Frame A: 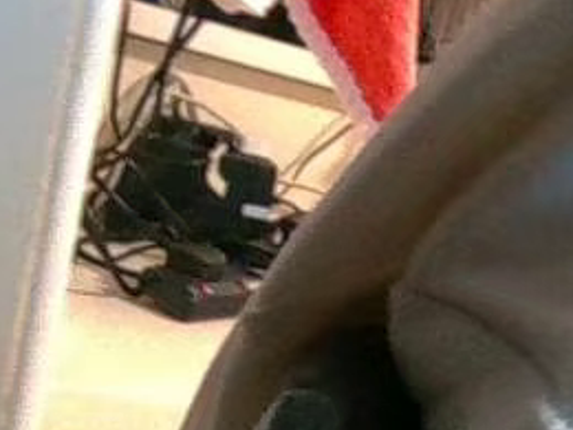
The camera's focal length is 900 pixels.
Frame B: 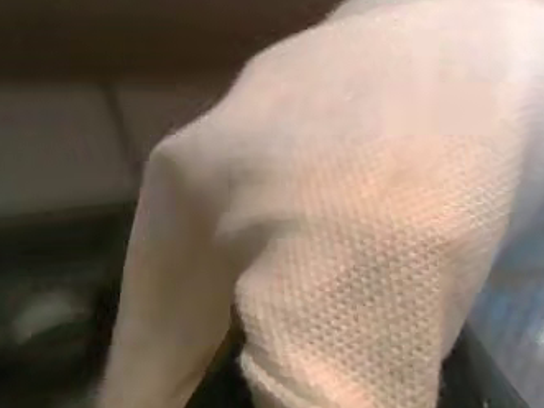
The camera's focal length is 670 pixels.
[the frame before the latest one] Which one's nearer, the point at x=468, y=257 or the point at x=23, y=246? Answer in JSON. {"result": "point at x=468, y=257"}
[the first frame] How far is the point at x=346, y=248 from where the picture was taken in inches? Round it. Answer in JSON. {"result_in": 3}
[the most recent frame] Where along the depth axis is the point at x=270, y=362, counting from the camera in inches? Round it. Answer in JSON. {"result_in": 2}
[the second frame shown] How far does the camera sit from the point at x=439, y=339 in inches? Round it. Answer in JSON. {"result_in": 2}
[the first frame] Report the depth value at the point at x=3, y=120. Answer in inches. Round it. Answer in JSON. {"result_in": 10}
